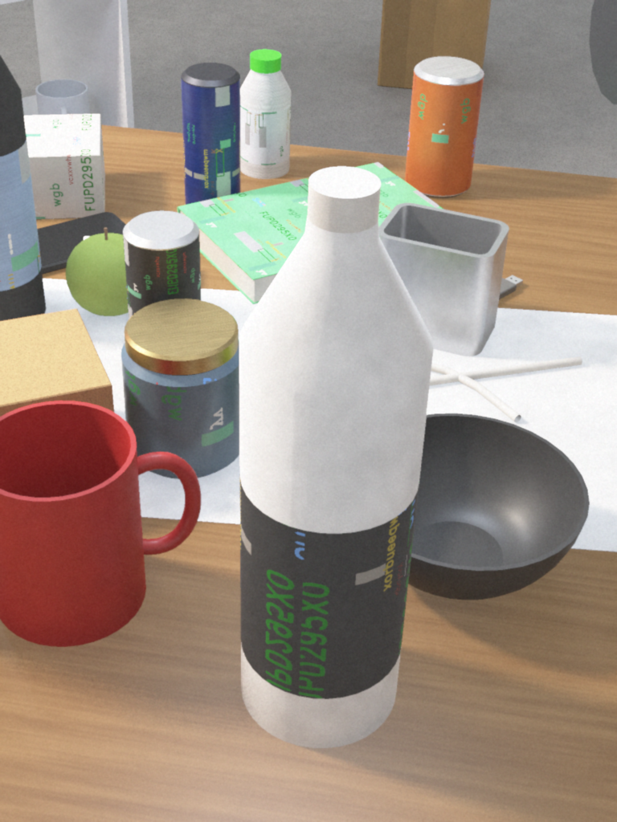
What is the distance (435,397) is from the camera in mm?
914

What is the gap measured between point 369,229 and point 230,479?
358 millimetres

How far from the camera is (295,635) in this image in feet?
1.97

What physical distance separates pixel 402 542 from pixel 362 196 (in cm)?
18.0

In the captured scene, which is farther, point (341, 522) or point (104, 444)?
point (104, 444)

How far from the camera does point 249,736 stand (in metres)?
0.65

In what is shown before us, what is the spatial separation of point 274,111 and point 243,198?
111 millimetres

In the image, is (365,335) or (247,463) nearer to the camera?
(365,335)

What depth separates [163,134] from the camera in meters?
1.29

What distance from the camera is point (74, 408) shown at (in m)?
0.71

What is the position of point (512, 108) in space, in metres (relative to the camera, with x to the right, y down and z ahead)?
(0.501, -0.744, 2.966)

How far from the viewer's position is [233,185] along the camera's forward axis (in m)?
1.13

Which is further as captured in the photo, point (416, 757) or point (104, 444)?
point (104, 444)

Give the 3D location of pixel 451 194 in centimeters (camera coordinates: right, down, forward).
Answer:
(14.0, -21.3, 118.4)

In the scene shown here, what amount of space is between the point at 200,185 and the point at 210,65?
10.7 cm

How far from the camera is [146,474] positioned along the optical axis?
0.83 m

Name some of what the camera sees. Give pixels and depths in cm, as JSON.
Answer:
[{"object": "mug", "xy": [81, 536], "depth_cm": 65.6}, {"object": "bottle", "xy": [265, 118], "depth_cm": 117.5}]

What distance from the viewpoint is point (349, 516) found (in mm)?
552
